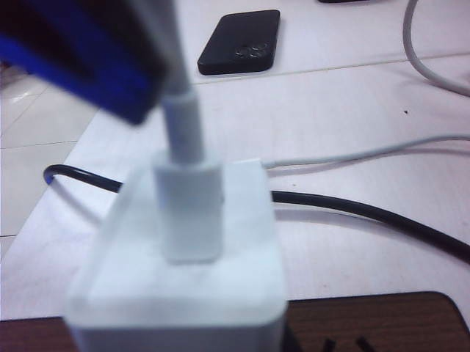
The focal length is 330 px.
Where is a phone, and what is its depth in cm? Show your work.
Location: (240, 45)
Edge pixels: (206, 45), (276, 39)
Size in the image = sqrt((276 - 206)**2 + (45 - 39)**2) = 70 px
Physical size ~ 8.4 cm
Distance from the camera = focal length * physical size / size in the image = 330 * 8.4 / 70 = 39.6 cm
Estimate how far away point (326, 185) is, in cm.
22.3
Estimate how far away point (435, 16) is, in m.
0.402
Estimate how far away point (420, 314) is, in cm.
12.6
